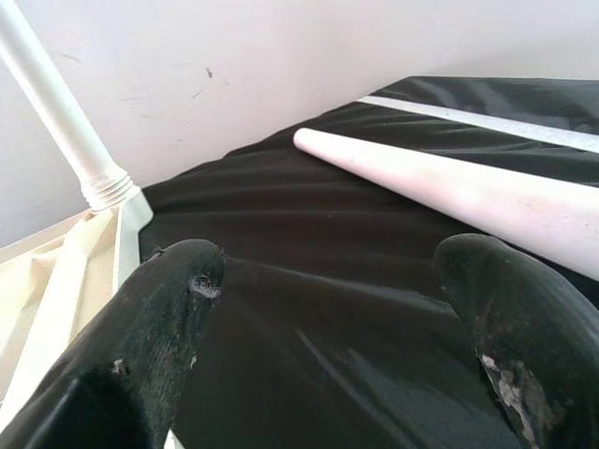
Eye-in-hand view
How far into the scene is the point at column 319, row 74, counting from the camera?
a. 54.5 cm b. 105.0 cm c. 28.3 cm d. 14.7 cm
a
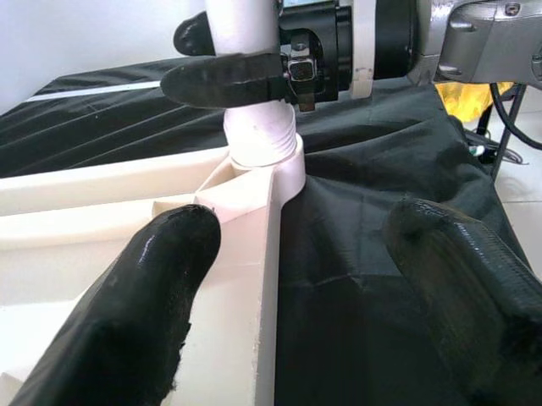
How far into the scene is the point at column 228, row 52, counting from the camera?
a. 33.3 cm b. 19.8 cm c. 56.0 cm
b
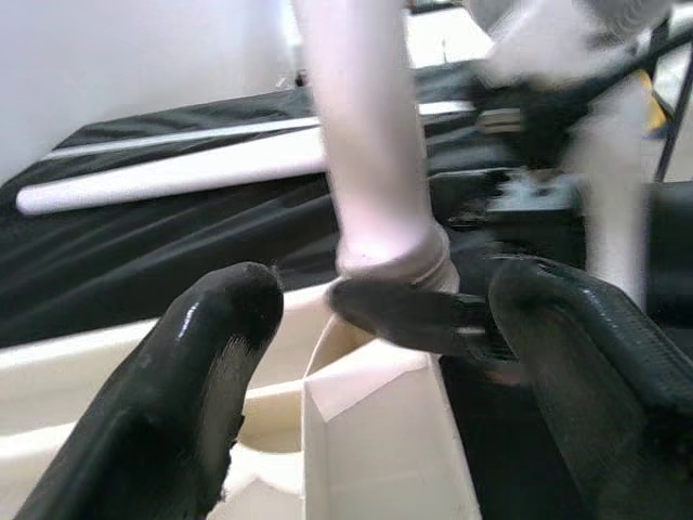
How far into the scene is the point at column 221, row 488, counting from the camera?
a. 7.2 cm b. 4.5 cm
a
